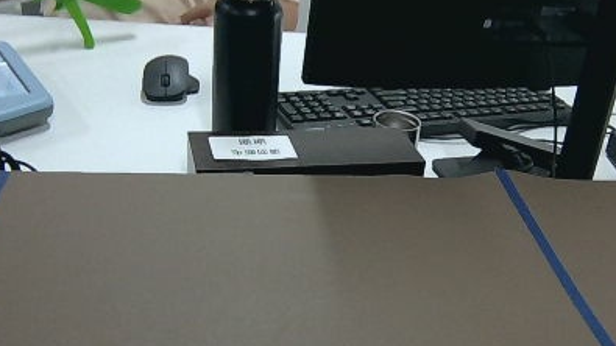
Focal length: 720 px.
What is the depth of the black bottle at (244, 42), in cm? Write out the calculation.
Actual span ≈ 6.6 cm
Endpoints: (213, 42), (279, 43)
Span in pixels = √((279 − 213)² + (43 − 42)²) = 66 px
Depth = focal length × actual span ÷ span in pixels = 720 × 6.6 ÷ 66 = 72.0 cm
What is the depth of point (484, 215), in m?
0.58
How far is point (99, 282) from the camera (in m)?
0.45
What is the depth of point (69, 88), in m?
0.92
